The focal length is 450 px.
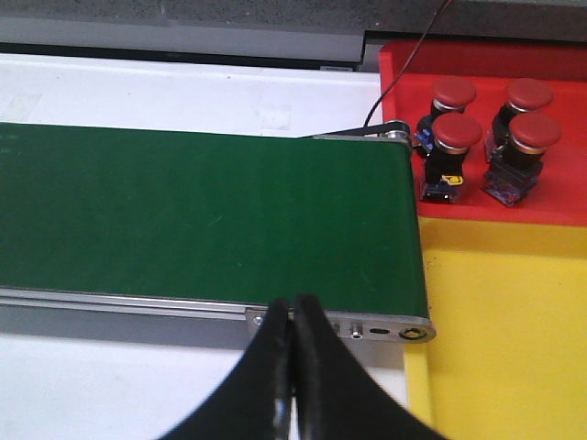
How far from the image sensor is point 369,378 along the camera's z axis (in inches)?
3.00

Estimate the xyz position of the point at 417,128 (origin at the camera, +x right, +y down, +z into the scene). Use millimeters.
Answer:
(120, -76, 429)

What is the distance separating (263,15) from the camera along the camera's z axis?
0.481 metres

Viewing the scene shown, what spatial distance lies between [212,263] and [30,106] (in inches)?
13.68

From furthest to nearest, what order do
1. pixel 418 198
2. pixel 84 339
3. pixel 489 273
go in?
pixel 418 198 > pixel 489 273 > pixel 84 339

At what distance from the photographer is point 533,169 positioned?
0.370 metres

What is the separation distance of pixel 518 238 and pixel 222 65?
37.8 cm

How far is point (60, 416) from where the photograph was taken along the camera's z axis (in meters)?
0.299

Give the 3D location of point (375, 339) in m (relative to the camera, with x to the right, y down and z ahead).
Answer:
(0.052, 0.079, 0.276)

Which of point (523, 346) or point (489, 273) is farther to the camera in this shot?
point (489, 273)

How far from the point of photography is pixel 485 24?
463 millimetres

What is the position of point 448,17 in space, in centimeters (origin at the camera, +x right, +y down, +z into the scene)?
(16.0, -19.4, 46.2)

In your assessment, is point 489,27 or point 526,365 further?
point 489,27

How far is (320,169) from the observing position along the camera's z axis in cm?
33.9

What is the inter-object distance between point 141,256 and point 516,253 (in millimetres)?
288

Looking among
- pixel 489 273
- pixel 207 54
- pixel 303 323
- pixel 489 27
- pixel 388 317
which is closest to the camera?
pixel 303 323

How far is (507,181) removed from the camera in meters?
0.383

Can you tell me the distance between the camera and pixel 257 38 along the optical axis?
51.9cm

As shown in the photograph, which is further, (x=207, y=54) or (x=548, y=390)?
(x=207, y=54)

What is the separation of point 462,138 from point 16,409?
1.205ft

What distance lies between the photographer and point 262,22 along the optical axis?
0.489 metres

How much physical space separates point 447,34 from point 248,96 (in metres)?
0.224

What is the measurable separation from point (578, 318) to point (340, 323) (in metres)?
0.193
